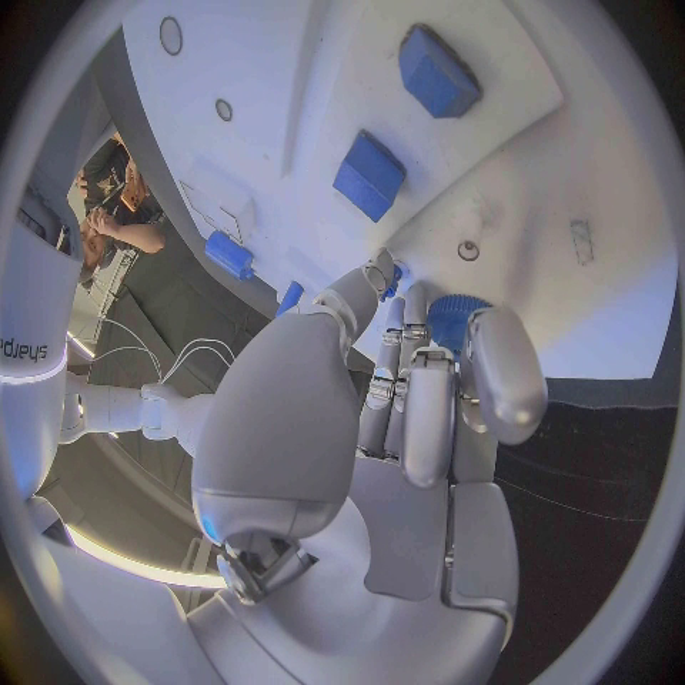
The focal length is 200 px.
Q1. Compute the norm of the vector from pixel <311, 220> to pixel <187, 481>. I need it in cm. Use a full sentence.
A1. Taking depth into account, pixel <311, 220> and pixel <187, 481> are 156.0cm apart.

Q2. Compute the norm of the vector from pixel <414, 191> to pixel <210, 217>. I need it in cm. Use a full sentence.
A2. Taking depth into account, pixel <414, 191> and pixel <210, 217> are 19.1cm apart.

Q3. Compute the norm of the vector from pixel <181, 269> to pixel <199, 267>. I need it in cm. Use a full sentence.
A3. Taking depth into account, pixel <181, 269> and pixel <199, 267> are 15.0cm apart.

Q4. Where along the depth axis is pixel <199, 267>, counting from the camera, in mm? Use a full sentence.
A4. From where the picture was taken, pixel <199, 267> is about 1155mm away.

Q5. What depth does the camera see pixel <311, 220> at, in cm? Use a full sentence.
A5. The estimated depth of pixel <311, 220> from the camera is 12.1cm.

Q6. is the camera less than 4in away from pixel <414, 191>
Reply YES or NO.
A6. YES.

